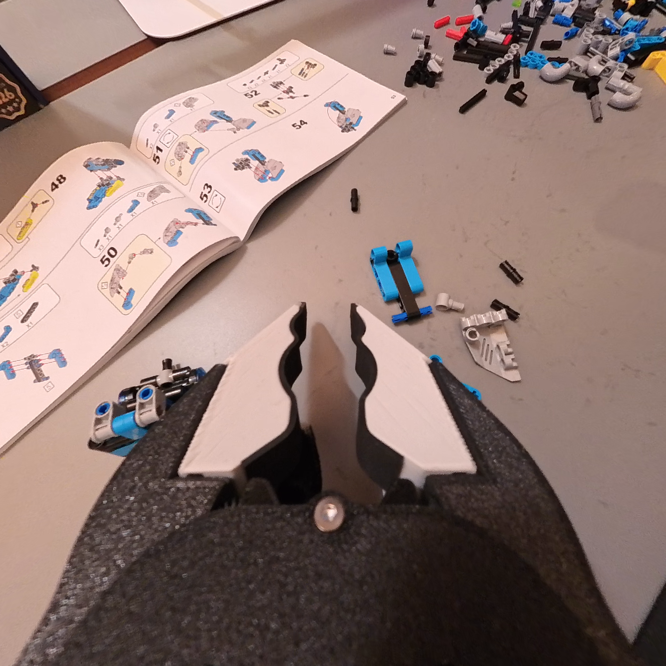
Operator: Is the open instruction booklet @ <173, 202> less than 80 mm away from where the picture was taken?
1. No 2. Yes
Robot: 1
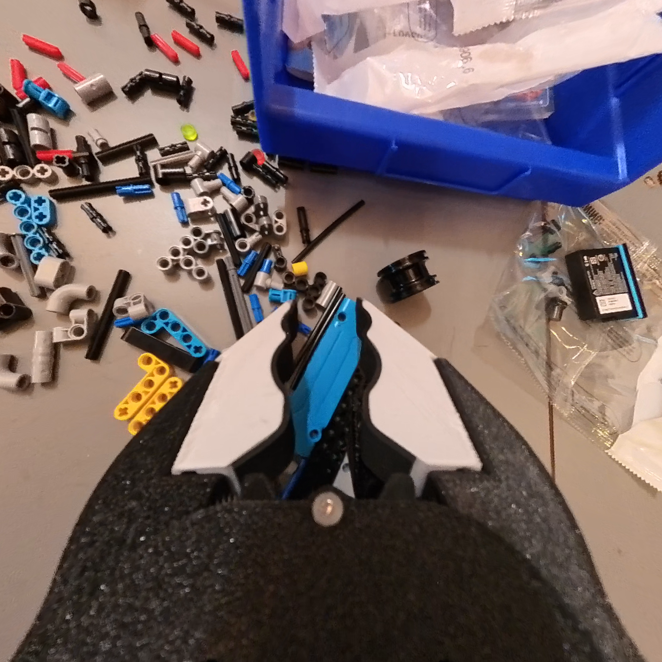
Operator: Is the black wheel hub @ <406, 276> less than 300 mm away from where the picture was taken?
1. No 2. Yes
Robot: 2
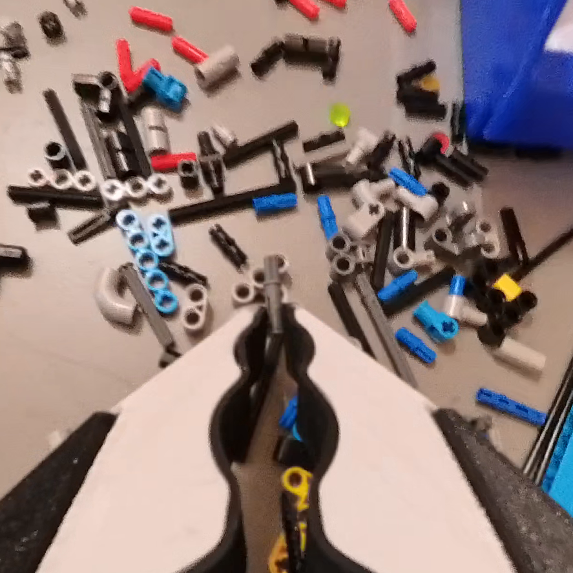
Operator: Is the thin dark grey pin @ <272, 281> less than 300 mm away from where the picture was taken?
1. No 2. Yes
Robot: 2
